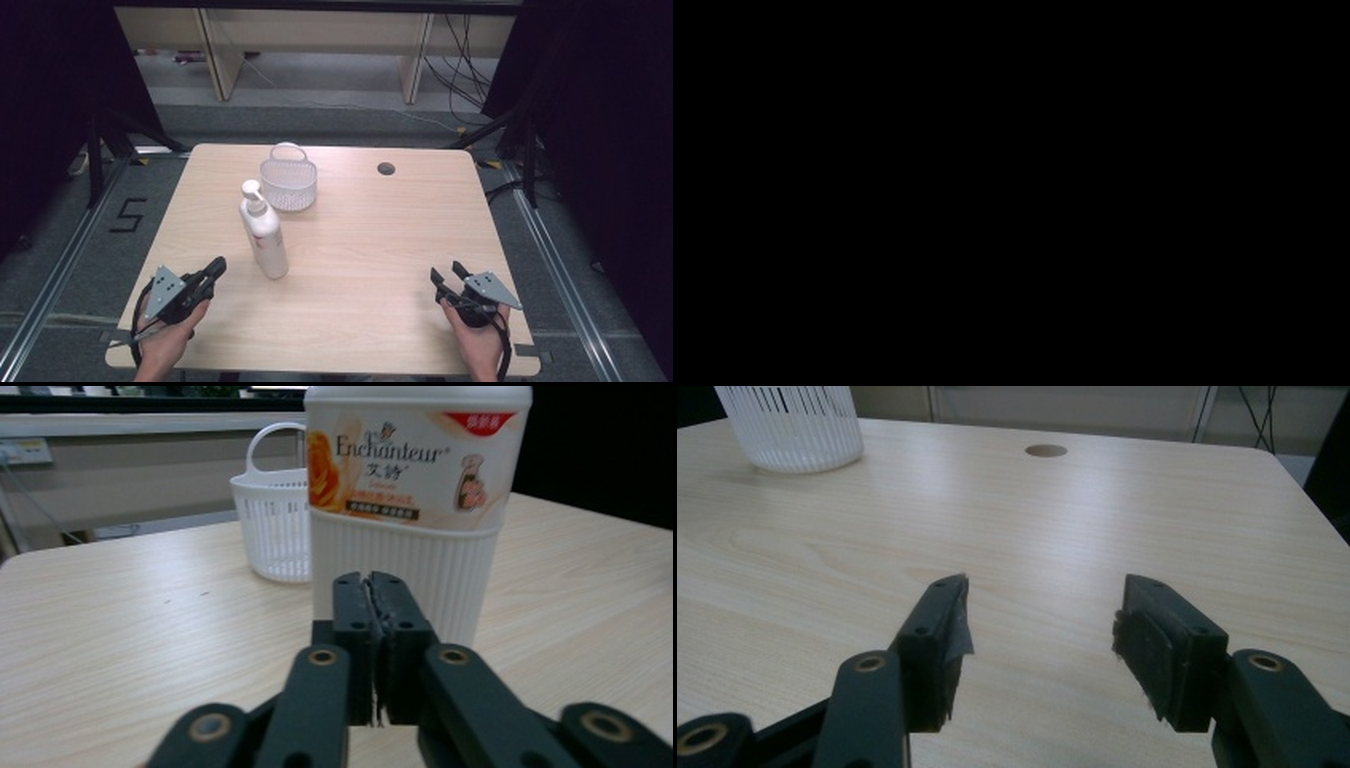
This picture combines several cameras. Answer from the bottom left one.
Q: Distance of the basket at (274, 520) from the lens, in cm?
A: Maybe 31.6 cm.
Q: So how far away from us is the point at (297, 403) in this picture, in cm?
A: 112.4 cm from the camera.
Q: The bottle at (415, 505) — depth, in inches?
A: I'd say 6.0 in.
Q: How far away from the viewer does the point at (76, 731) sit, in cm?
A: The camera is 19.3 cm from the point at (76, 731).
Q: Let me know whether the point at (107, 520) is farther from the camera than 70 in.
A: no
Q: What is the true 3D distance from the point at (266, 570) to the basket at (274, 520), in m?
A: Roughly 0.056 m in a straight line.
